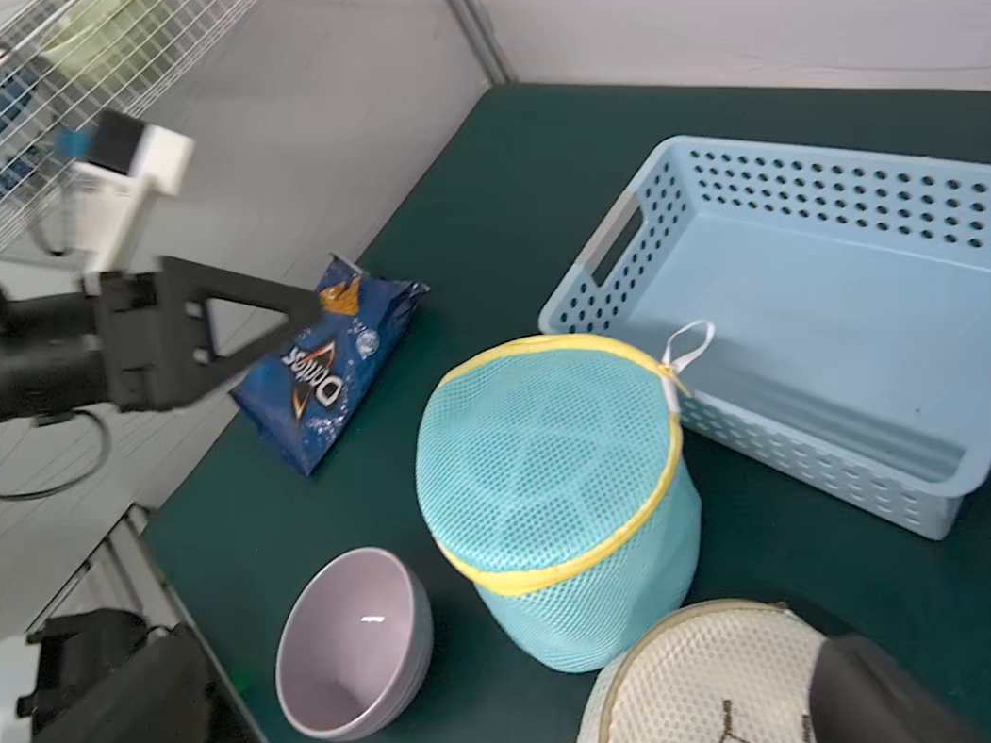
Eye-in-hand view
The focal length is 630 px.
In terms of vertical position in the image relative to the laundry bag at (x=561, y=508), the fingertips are further down.
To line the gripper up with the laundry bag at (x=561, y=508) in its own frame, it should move 1 inch right and 6 inches down.
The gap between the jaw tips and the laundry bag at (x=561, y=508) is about 10 inches.
